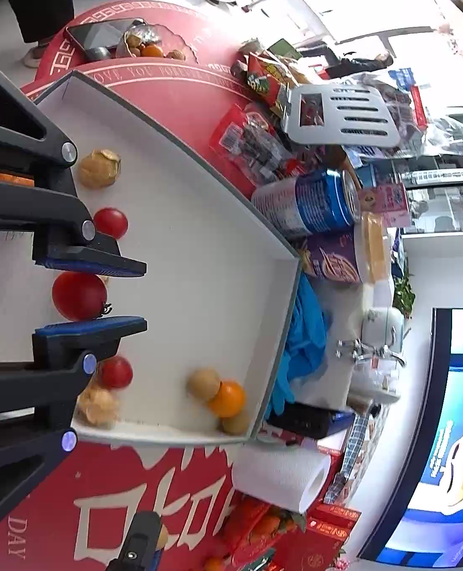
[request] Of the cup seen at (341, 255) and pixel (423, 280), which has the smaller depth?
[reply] cup seen at (341, 255)
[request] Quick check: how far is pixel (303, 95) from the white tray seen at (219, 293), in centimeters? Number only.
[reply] 30.3
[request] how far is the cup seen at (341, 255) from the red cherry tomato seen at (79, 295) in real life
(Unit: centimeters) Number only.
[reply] 24.3
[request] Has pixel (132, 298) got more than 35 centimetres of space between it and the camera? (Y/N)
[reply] N.
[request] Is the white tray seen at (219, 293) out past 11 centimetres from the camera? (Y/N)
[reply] Y.
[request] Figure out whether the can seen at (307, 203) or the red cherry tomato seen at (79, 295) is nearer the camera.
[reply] red cherry tomato
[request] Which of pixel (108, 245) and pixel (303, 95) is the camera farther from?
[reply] pixel (303, 95)
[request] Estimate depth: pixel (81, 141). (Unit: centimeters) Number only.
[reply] 13.9
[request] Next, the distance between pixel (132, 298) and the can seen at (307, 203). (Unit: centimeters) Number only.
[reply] 17.9
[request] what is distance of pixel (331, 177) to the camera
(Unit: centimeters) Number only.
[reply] 21.7
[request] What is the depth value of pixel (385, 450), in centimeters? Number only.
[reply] 126.7
